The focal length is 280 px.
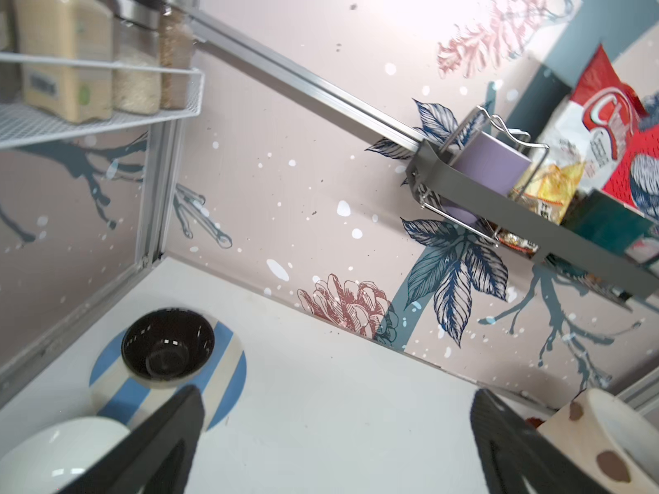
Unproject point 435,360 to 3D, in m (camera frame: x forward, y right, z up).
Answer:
(0.723, 0.281, -0.277)

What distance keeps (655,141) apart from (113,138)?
898 mm

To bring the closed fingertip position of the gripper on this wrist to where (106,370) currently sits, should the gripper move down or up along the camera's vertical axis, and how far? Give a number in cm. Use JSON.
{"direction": "down", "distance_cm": 10.9}

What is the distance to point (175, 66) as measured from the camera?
1.068ft

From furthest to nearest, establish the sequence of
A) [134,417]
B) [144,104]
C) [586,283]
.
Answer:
[586,283], [134,417], [144,104]

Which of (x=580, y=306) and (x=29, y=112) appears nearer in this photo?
(x=29, y=112)

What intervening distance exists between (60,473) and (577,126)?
72.5 centimetres

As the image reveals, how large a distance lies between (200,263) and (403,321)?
503mm

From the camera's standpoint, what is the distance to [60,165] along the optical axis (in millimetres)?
359

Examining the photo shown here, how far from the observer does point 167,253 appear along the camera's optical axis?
2.087 ft

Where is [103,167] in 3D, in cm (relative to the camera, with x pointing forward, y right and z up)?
(42.7, -33.9, 11.2)

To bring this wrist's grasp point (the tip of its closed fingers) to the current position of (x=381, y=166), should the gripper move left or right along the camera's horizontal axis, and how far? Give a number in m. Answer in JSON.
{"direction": "right", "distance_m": 0.098}

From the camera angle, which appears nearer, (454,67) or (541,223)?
(541,223)

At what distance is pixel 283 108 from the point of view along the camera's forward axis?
496 millimetres

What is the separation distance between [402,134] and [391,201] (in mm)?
134

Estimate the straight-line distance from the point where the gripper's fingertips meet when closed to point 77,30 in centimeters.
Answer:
30.1

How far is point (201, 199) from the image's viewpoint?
58.4 cm

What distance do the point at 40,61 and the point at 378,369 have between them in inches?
24.73

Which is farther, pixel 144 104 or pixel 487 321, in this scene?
pixel 487 321

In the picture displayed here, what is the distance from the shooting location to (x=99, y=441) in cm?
30.3

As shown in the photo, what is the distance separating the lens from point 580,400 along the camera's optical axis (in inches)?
20.95

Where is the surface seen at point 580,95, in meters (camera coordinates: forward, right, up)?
(0.355, 0.337, 0.190)

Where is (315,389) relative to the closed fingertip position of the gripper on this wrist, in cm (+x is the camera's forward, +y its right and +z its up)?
(41.0, -2.7, -19.2)

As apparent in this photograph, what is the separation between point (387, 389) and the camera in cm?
57.2

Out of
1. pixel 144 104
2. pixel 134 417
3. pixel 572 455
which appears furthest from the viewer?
pixel 572 455

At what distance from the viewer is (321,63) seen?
46.0cm

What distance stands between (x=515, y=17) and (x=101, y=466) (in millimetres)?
616
